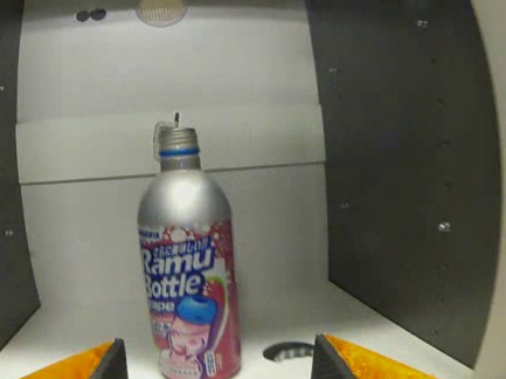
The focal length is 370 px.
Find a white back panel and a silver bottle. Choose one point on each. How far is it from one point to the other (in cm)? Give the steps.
White back panel: pixel (167, 61), depth ≈ 39.6 cm
Silver bottle: pixel (186, 269), depth ≈ 21.8 cm
Gap across the image ≈ 21.6 cm
Depth gap = 39.6 − 21.8 = 17.8 cm
Total distance = √(gap across the image² + depth gap²) = √(21.6² + 17.8²) = 28.0 cm
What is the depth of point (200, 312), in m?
0.221
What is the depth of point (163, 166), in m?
0.240
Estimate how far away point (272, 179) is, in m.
0.417
